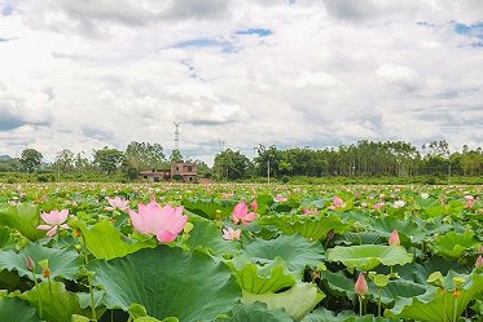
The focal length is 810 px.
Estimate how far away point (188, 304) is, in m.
2.969
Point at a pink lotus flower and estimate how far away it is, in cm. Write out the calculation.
Pixel: (158, 220)
Endpoints: (130, 216), (184, 224)
Span in pixels = sqrt((184 - 130)^2 + (224 - 216)^2) = 55 px
Real span: about 21.5 cm
Depth = focal length * real span / span in pixels = 810 * 21.5 / 55 = 316.6 cm
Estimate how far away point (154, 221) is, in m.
3.190
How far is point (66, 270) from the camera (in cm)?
359.4
